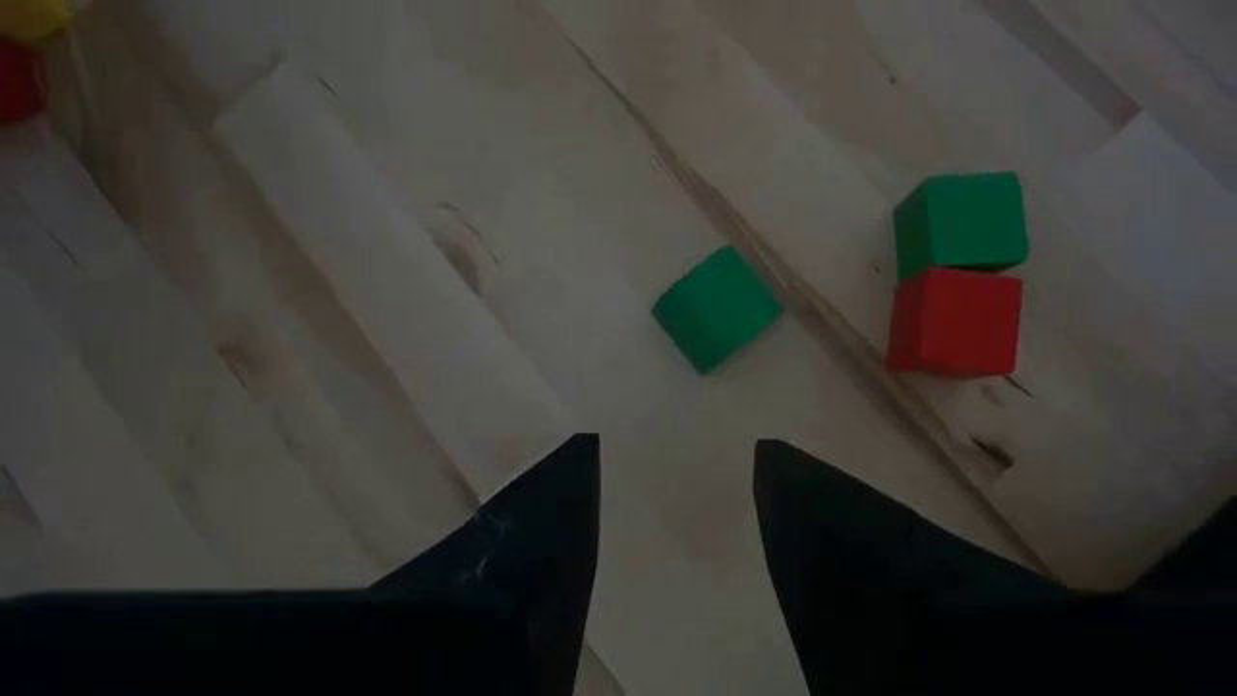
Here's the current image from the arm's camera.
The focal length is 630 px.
Does the green block located at (716, 310) measure wider than 19 millimeters? Return JSON.
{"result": true}
Compared to the green block located at (716, 310), is the red block located at (955, 306) more to the left or to the right in this photo? Return JSON.
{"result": "right"}
